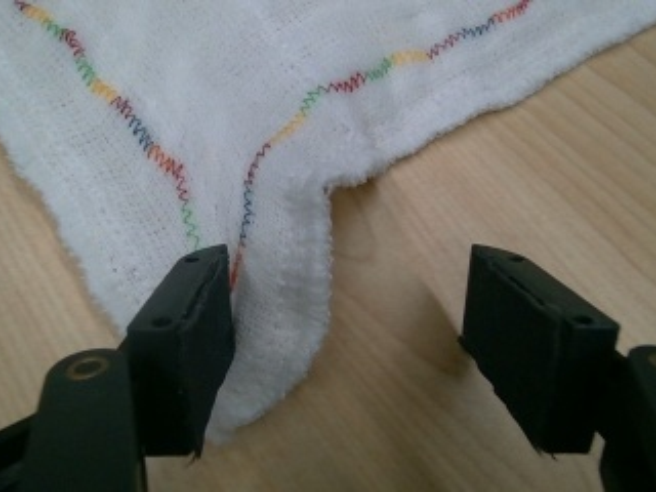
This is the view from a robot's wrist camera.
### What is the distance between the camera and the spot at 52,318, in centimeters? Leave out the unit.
10.6

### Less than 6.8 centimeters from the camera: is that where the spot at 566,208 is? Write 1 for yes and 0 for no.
0

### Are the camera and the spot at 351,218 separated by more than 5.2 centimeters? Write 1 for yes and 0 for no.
1

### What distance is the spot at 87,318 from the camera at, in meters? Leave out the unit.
0.107

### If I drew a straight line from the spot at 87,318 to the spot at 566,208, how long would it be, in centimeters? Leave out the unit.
13.2

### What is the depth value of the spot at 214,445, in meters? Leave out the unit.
0.099

